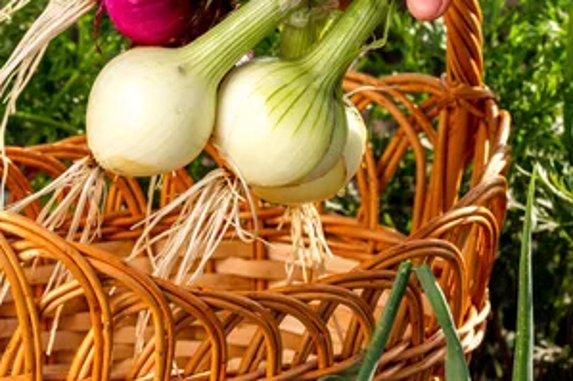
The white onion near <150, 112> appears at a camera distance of 89.2 cm.
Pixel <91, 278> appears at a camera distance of 84.9 cm.
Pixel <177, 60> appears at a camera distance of 90.3 cm.
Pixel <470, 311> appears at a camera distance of 96.7 cm.
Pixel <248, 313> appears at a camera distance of 85.7 cm.
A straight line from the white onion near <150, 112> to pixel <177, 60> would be 2.5 cm long.
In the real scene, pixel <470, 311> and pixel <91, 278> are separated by 19.1 cm, point to point.
